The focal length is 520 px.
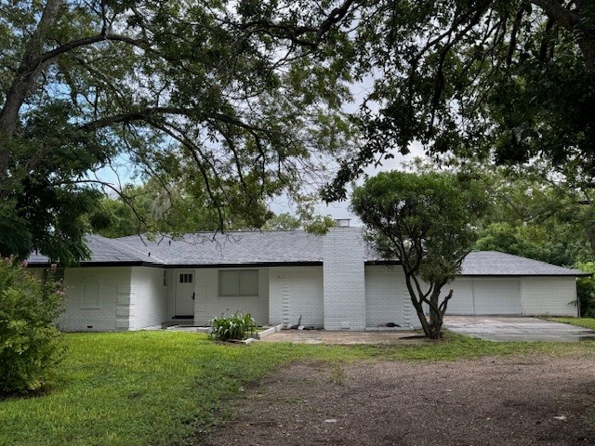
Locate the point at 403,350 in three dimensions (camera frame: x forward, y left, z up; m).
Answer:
(13.62, -2.79, -3.35)

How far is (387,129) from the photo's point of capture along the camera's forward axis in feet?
27.2

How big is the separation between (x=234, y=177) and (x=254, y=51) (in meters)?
5.65

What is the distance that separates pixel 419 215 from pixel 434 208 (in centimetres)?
44

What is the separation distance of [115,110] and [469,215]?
397 inches

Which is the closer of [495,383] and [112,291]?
[495,383]

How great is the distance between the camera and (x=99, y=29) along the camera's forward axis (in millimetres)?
13328

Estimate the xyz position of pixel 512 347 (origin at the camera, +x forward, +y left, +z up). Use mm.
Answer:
(14023, -5811, -3376)

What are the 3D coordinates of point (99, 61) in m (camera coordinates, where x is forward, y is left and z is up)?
(12.83, 4.90, 3.98)

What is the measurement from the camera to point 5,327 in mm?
7211

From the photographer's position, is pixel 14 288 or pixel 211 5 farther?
pixel 211 5

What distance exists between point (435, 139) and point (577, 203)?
1351 cm

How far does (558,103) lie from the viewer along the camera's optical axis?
4.84m

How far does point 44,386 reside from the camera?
7.91 metres

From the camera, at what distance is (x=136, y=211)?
45.0 feet

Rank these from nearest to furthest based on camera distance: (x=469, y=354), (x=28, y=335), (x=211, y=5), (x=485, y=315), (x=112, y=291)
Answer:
(x=28, y=335) → (x=211, y=5) → (x=469, y=354) → (x=112, y=291) → (x=485, y=315)

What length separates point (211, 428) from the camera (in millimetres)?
5961

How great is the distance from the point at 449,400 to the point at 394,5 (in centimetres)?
592

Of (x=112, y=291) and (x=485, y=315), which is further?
(x=485, y=315)

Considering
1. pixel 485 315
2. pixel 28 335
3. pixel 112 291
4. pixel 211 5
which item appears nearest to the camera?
pixel 28 335

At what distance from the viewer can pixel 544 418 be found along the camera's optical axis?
20.1ft

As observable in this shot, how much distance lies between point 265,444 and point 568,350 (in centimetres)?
1089

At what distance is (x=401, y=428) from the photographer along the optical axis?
593 cm
